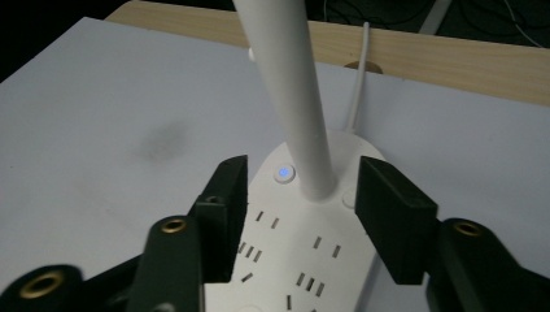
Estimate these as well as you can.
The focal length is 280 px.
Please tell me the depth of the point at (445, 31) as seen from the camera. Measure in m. 1.373
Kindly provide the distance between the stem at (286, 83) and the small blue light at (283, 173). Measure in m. 0.104
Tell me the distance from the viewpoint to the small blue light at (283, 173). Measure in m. 0.206
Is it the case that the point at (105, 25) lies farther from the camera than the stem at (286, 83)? Yes.
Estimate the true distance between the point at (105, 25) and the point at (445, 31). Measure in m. 1.490
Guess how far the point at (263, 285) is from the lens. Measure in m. 0.168
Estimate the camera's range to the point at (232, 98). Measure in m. 0.310
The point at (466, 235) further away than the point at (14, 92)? No.
